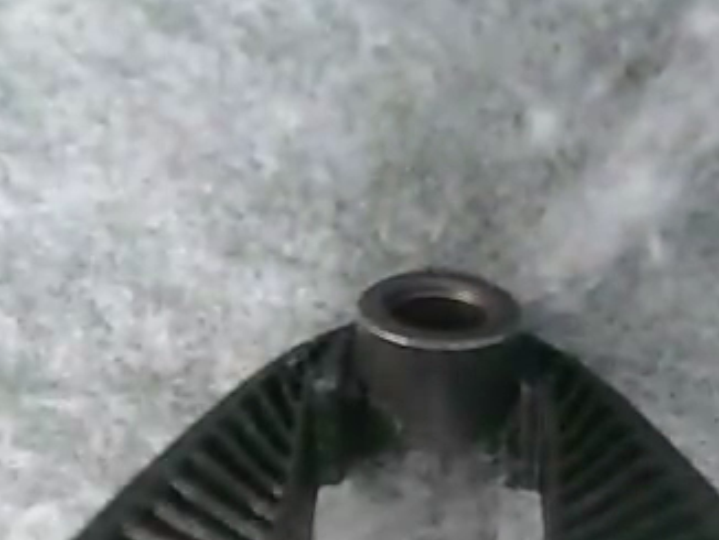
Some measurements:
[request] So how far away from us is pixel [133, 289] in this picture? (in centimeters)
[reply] It's about 12.4 centimeters away.
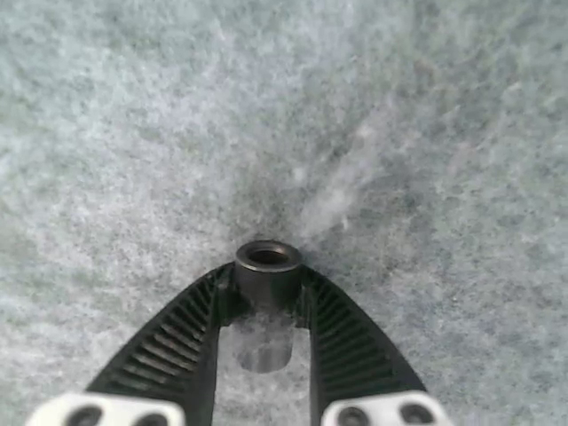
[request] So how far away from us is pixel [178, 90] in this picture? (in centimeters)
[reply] It's about 10.2 centimeters away.
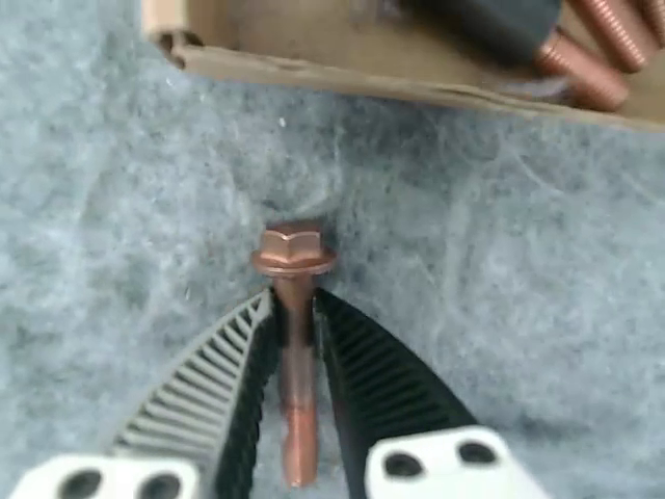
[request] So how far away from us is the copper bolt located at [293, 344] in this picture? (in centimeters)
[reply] It's about 11.9 centimeters away.
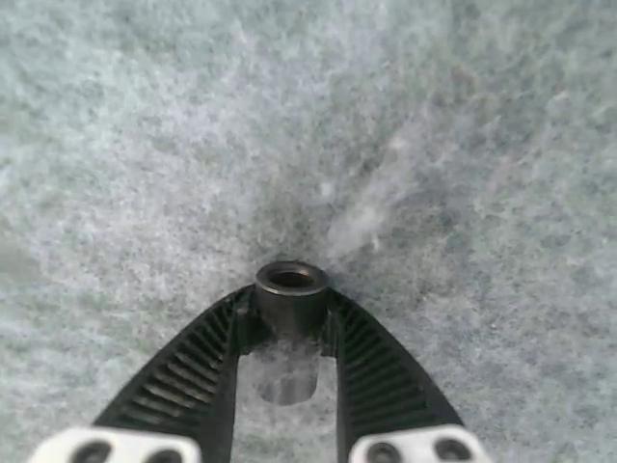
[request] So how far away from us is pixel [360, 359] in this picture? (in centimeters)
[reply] It's about 9.7 centimeters away.
